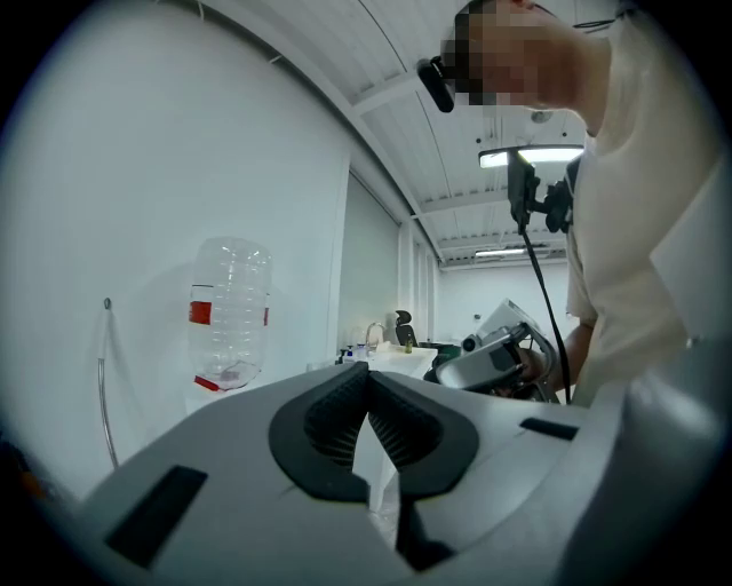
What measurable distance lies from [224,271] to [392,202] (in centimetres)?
229.6

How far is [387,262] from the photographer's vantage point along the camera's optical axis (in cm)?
227.6

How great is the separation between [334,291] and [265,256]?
0.626m

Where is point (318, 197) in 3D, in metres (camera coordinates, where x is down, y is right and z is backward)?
(-0.604, -0.326, -1.015)

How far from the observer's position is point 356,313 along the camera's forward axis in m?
1.586

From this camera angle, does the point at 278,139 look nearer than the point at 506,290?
Yes

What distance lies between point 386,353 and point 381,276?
3.183ft

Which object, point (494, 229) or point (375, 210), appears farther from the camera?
point (494, 229)

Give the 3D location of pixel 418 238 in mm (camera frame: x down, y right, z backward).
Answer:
(-1051, 998, -3343)

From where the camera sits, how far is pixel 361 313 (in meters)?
1.674

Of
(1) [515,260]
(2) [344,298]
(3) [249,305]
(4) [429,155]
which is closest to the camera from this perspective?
(3) [249,305]

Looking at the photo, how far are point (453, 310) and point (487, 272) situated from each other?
145.0 cm

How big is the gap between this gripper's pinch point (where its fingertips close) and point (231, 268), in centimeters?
49.6

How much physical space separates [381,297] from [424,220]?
5.617 feet

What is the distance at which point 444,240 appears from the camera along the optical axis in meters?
3.963

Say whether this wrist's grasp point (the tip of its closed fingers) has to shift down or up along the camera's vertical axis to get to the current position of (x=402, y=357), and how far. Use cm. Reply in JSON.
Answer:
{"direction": "down", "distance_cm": 48.4}

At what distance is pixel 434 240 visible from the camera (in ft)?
11.949

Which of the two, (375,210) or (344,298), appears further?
(375,210)

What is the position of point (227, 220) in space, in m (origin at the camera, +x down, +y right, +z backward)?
(-0.288, -0.582, -0.562)

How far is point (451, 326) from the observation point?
4372 mm

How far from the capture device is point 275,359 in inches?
28.53

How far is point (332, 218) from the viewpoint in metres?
1.126

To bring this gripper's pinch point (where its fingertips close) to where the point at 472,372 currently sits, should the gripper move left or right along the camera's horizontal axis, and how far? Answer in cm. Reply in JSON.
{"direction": "right", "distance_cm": 7.1}

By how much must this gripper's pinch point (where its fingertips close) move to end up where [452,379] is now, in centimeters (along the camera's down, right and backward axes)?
(1.2, 5.3, 0.0)

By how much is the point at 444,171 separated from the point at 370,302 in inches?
76.58

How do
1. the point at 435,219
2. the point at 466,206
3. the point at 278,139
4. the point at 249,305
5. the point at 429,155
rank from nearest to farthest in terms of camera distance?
the point at 249,305
the point at 278,139
the point at 429,155
the point at 466,206
the point at 435,219

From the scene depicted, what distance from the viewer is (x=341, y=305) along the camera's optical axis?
1.402 meters
